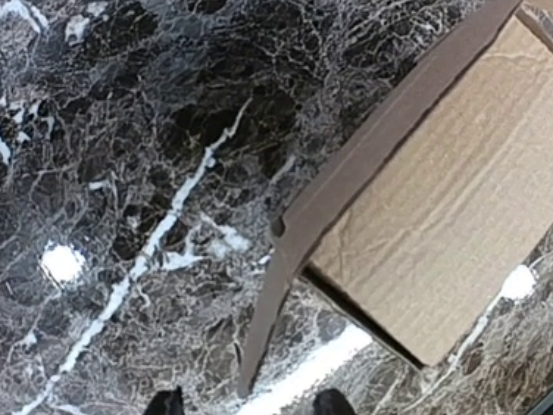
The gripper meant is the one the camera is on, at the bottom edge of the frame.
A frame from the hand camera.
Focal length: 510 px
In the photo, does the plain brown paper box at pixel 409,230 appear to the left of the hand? No
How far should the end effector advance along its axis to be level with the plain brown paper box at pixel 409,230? 5.7 cm or so.
